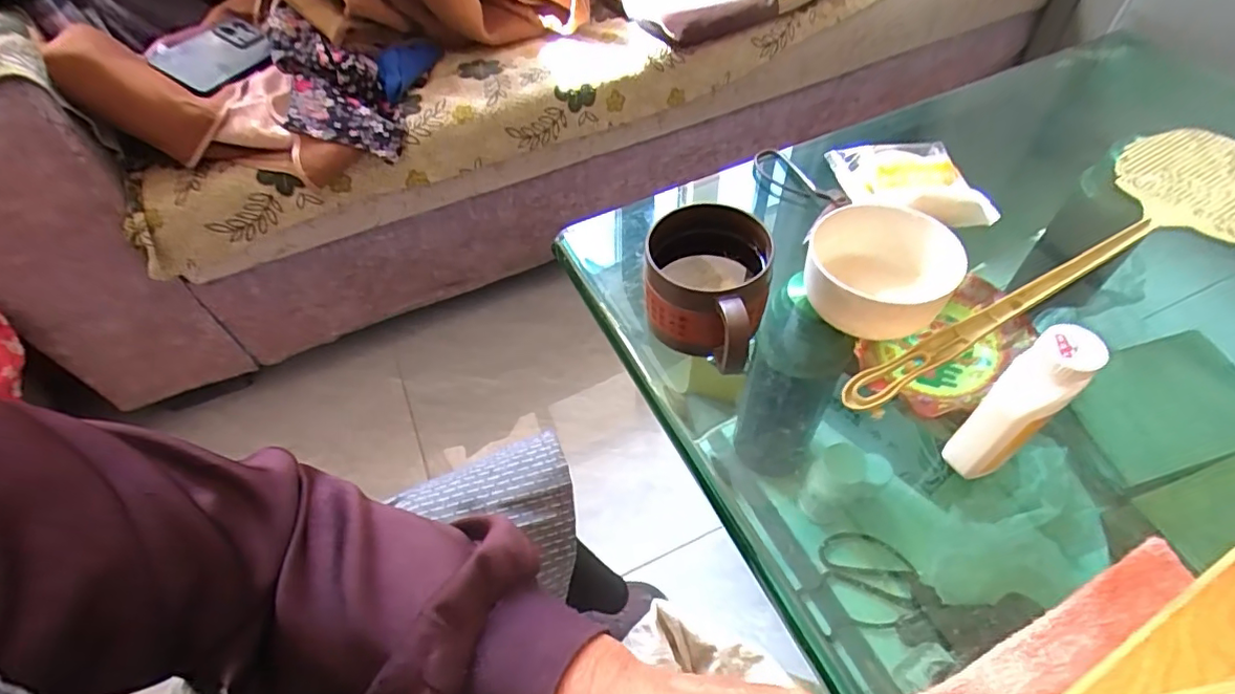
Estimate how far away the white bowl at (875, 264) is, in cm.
46.1
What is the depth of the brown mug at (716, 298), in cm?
44.3
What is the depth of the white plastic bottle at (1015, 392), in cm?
34.5
